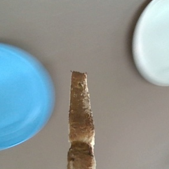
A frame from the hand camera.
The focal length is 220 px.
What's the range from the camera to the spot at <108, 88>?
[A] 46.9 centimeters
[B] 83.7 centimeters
A
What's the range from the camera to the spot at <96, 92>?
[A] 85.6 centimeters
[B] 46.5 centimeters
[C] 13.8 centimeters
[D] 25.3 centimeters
B
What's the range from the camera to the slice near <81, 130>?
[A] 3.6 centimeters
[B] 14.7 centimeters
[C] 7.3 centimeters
B
